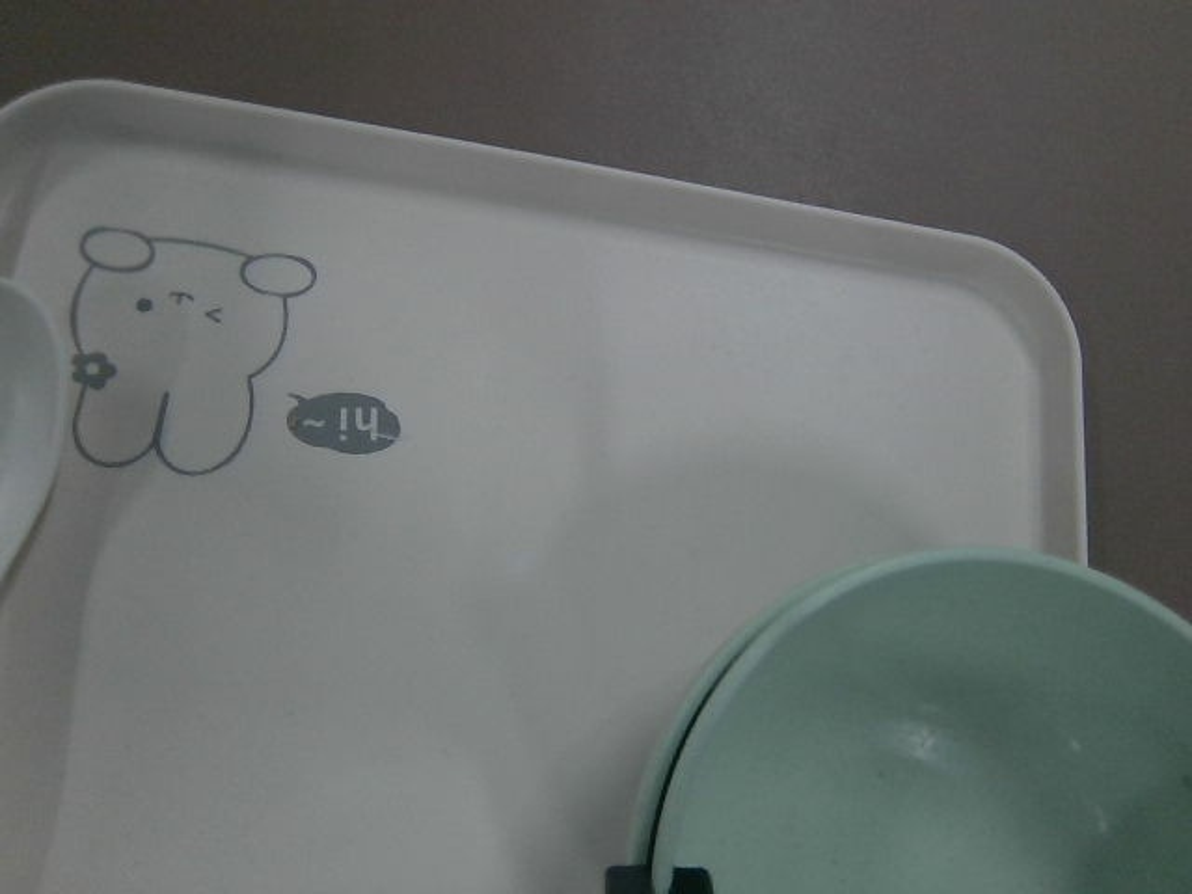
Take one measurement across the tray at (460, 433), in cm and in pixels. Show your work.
Actual size: about 27.3 cm
Edges: (56, 487), (1083, 487)
Size in the image = 1083 - 56 = 1027 px
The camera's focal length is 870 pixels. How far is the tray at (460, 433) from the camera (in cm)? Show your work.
Distance = focal length * actual size / size in the image = 870 * 27.3 / 1027 = 23.1 cm
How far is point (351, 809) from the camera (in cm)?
20.5
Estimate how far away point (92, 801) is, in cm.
19.7
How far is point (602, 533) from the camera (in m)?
0.230
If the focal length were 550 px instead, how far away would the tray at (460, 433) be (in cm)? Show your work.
Distance = focal length * actual size / size in the image = 550 * 27.3 / 1027 = 14.6 cm
